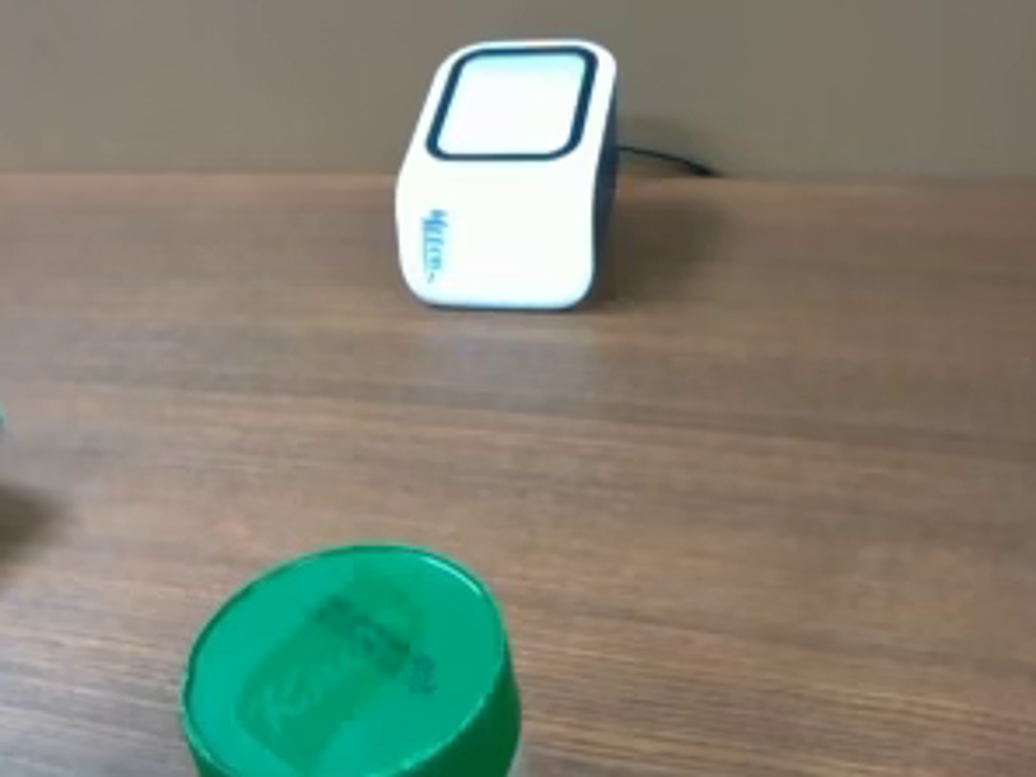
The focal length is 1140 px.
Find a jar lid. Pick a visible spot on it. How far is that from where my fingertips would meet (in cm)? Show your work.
Where the fingertips would meet: pixel (508, 728), depth ≈ 9.5 cm
Jar lid: pixel (348, 698), depth ≈ 21.5 cm
Ahead = object depth − fingertip depth = 21.5 − 9.5 = 12.0 cm
Right of the fingertips ≈ -3.1 cm
Down from the fingertips ≈ 3.9 cm
Total distance = √(ahead² + right² + down²) = √(12.0² + (-3.1)² + 3.9²) = 13.0 cm
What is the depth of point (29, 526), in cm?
41.5
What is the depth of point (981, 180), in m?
0.595
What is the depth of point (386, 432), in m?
0.448
